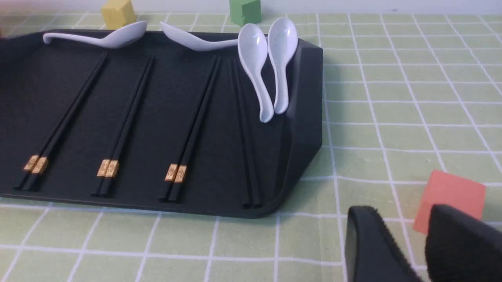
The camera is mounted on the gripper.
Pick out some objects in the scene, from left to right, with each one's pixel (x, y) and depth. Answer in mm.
1. black chopstick: [36, 165]; 344 mm
2. white spoon: [128, 34]; 491 mm
3. black chopstick: [176, 174]; 328 mm
4. white spoon: [182, 37]; 476 mm
5. black tray: [241, 165]; 337 mm
6. black chopstick: [246, 203]; 304 mm
7. black chopstick: [249, 158]; 344 mm
8. white spoon: [252, 43]; 454 mm
9. white spoon: [282, 39]; 463 mm
10. red block: [466, 196]; 261 mm

